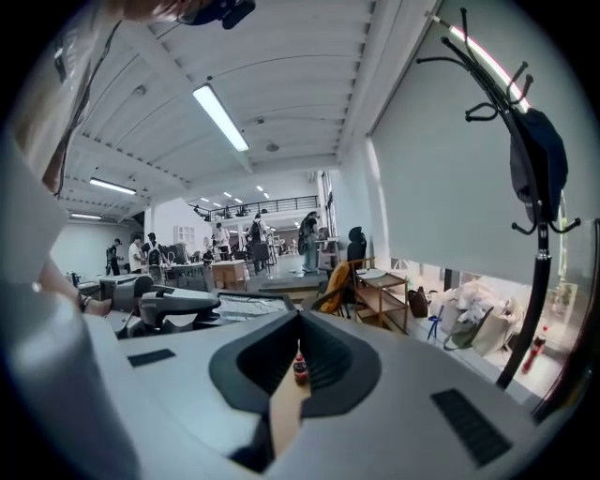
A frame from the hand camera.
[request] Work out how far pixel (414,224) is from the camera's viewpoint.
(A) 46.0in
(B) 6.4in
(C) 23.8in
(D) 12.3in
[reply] (A) 46.0in
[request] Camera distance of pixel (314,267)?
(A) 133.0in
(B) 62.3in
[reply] (A) 133.0in
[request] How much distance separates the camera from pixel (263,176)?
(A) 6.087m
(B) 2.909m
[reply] (B) 2.909m
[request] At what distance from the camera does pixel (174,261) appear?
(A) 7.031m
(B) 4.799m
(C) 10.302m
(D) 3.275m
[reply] (D) 3.275m
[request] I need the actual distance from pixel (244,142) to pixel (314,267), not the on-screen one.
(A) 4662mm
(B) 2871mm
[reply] (B) 2871mm
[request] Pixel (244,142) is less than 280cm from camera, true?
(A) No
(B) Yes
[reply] (B) Yes
